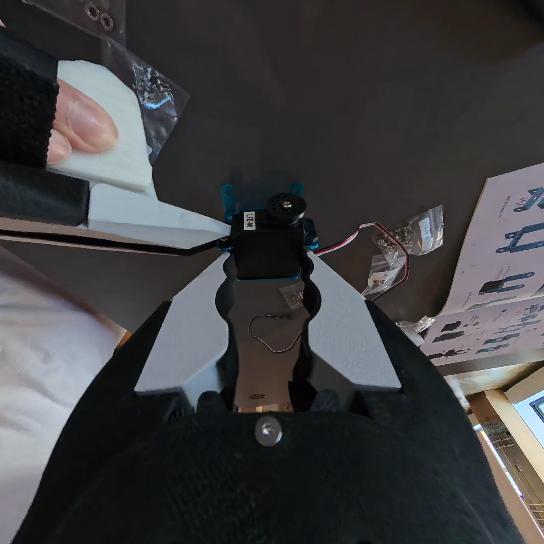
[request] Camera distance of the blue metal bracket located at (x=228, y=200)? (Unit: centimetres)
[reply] 13.3 cm
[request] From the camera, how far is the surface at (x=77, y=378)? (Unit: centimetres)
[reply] 25.6 cm
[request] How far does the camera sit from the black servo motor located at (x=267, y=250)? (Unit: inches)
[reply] 5.1 in
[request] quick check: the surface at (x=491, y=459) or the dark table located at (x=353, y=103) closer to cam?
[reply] the dark table located at (x=353, y=103)
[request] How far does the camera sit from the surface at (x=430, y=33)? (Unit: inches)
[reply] 4.6 in
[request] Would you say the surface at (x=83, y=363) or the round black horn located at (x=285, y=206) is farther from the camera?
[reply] the surface at (x=83, y=363)
